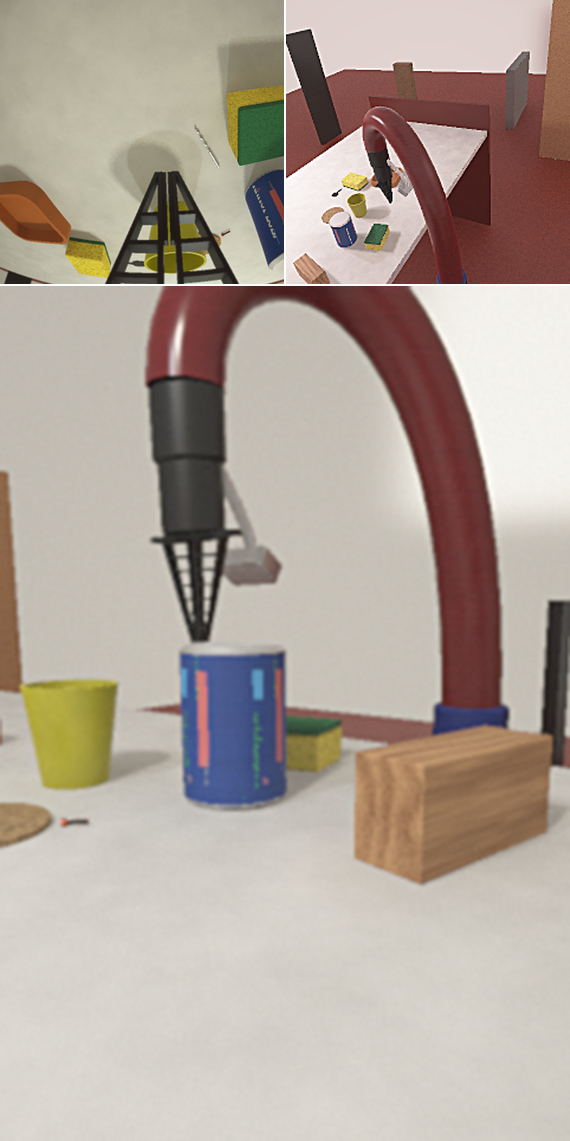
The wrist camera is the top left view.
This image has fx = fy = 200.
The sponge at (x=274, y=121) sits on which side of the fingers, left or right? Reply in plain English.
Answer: With the gripper as reference, the sponge at (x=274, y=121) sits to the right.
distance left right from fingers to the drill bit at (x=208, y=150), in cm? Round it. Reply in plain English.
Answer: Relative to the jaws, the side-to-side position of the drill bit at (x=208, y=150) is 5 centimeters right.
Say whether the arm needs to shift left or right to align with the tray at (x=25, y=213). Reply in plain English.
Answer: The tray at (x=25, y=213) is positioned to the gripper's left.
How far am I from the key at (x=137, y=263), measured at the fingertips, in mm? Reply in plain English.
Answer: The separation between the fingertips and the key at (x=137, y=263) measures 362 millimeters.
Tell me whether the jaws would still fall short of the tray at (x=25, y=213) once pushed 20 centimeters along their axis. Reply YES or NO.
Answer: NO
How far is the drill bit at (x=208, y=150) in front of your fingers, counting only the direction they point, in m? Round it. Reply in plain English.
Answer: For the fingertips to be even with the drill bit at (x=208, y=150), the arm must advance 0.09 meters.
